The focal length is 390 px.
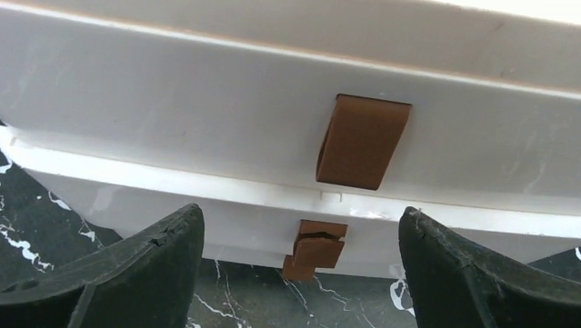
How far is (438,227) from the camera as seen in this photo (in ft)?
0.38

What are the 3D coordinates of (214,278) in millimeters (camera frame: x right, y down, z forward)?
(-55, 83, 286)

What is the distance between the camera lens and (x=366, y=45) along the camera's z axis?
0.295 feet

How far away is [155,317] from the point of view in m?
0.10

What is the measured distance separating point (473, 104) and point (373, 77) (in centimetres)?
2.9

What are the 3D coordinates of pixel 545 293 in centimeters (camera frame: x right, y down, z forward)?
(4.5, 2.3, 6.7)

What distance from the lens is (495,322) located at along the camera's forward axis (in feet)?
0.24

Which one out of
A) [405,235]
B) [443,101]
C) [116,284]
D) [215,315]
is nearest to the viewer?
[116,284]

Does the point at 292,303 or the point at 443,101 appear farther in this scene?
the point at 292,303

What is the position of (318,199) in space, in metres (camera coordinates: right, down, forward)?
(0.012, 0.014, 0.158)

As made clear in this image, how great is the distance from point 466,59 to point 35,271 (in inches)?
11.97

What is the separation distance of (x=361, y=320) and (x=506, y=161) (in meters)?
0.19

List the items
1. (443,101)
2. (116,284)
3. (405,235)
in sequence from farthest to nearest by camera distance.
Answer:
(405,235)
(443,101)
(116,284)

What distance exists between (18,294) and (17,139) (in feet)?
0.36

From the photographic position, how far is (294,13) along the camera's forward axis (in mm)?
84

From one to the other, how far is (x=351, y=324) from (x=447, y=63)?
235mm

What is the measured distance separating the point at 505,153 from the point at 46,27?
133 millimetres

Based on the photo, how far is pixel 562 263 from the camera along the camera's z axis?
31.5 cm

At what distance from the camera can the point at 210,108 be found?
0.12m

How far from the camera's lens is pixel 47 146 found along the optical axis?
15.4 cm

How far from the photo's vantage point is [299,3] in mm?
81

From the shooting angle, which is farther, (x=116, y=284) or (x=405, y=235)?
(x=405, y=235)

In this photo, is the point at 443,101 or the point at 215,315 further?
the point at 215,315
